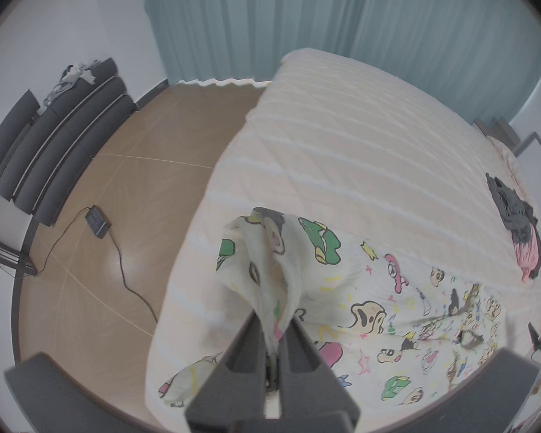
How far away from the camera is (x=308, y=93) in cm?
39.9

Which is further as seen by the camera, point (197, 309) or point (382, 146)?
point (382, 146)

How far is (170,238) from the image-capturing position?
0.642 m

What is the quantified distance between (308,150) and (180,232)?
609mm

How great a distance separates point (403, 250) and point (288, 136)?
11.32 inches

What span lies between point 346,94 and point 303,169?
368mm

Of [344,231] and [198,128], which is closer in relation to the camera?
[344,231]

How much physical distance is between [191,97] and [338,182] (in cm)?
151.5

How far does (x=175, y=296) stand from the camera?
0.185 m

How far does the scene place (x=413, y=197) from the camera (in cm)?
26.0

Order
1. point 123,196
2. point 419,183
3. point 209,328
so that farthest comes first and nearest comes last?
point 123,196 > point 419,183 > point 209,328

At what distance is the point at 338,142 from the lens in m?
0.308

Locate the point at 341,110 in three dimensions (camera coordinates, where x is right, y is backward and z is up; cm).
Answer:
(18.2, -36.6, 27.2)

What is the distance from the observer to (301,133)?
313 mm

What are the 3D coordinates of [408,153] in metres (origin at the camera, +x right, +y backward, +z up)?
(0.329, -0.315, 0.152)

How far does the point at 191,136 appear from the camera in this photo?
0.912 meters

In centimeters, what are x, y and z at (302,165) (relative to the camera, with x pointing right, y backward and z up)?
(5.5, -27.6, 8.7)

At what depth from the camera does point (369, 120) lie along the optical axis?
0.359 m

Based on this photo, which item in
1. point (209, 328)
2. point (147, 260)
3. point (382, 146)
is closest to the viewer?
point (209, 328)

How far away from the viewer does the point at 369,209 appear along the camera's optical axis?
244mm

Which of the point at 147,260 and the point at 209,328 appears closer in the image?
the point at 209,328

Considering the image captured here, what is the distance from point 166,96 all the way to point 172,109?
35.8cm

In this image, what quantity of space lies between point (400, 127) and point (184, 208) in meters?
0.856
